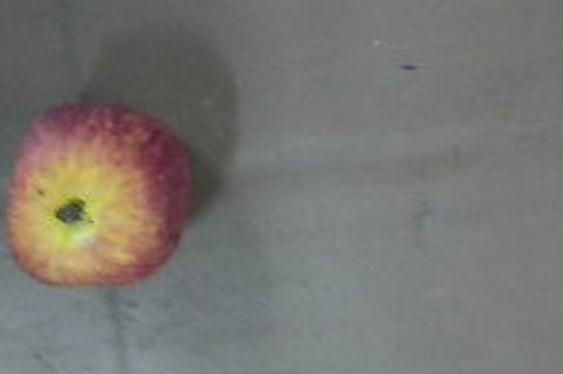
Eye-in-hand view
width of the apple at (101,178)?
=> ~0.063 metres
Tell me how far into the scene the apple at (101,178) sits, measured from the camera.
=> ~0.353 metres
